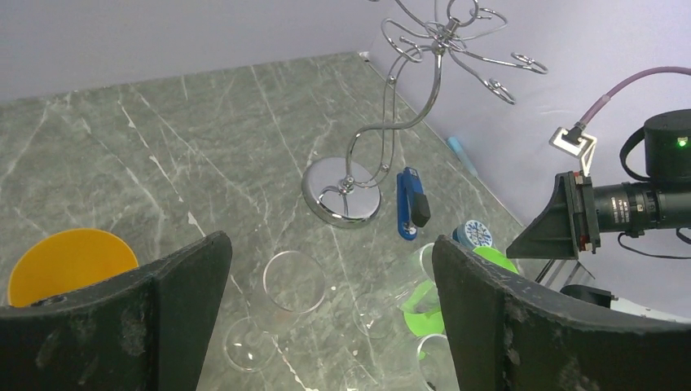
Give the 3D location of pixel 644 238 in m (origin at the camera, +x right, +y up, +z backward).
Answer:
(0.593, -0.080, -0.687)

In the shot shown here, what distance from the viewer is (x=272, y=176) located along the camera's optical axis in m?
0.60

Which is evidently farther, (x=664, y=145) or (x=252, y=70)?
(x=252, y=70)

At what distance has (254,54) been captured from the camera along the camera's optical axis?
73.0cm

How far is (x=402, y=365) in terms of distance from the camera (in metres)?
0.50

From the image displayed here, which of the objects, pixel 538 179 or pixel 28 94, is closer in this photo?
pixel 28 94

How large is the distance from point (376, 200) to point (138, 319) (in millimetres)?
561

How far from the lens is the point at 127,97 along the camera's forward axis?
1.888ft

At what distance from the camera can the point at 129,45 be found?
1.799ft

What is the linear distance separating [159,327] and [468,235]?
0.57m

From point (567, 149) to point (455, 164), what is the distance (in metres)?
0.40

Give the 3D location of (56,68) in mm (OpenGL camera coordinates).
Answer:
(-419, 187, -506)

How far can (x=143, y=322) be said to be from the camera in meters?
0.09

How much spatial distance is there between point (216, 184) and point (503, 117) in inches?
24.80

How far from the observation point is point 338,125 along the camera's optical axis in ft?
2.44

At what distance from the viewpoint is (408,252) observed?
619 millimetres

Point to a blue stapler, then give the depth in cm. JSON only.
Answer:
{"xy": [411, 204], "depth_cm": 63.0}

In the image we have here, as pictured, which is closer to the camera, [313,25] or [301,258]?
[301,258]
